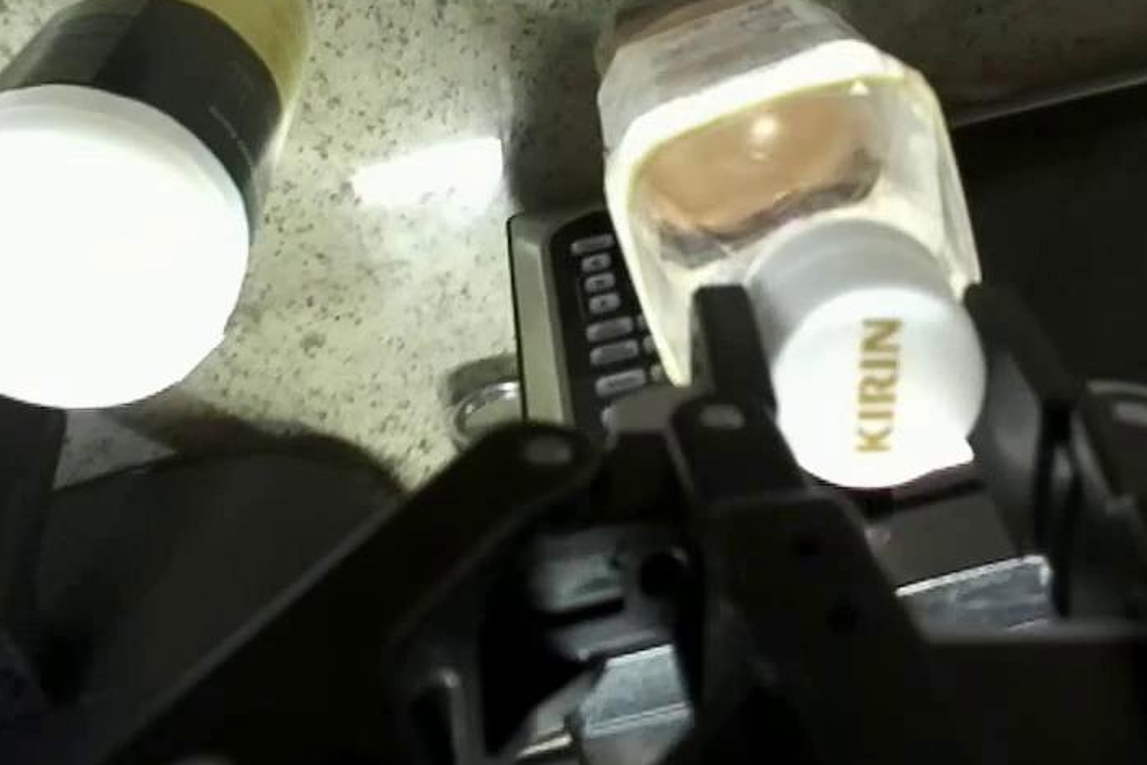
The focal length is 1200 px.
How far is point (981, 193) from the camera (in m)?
0.464
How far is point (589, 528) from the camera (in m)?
0.117
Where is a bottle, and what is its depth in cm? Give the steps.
Location: (783, 185)
Opposite edges: (631, 272), (959, 190)
Size in pixels = √((959 − 631)² + (272 − 190)²) = 338 px
Physical size ≈ 5.6 cm
Depth = focal length × physical size / size in pixels = 1200 × 5.6 / 338 = 19.9 cm
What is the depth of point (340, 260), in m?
0.557
